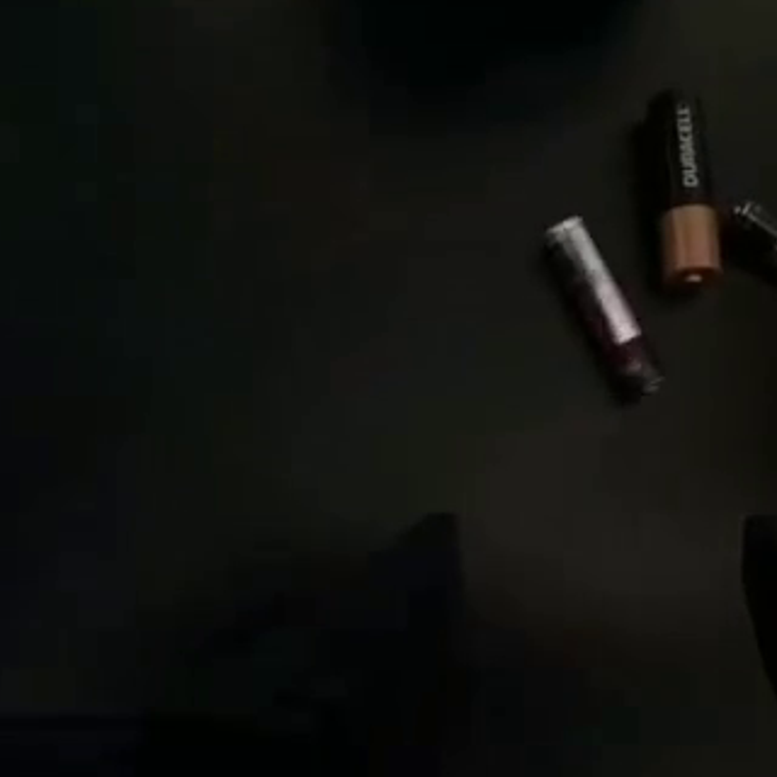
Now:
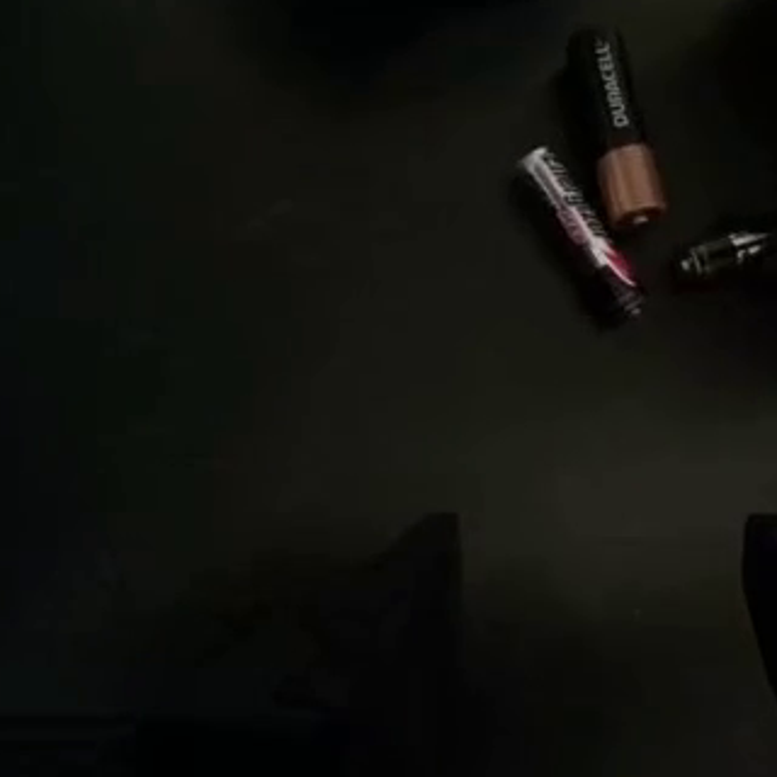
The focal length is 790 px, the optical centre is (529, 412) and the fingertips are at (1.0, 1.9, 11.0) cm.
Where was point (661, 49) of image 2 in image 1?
[736, 119]
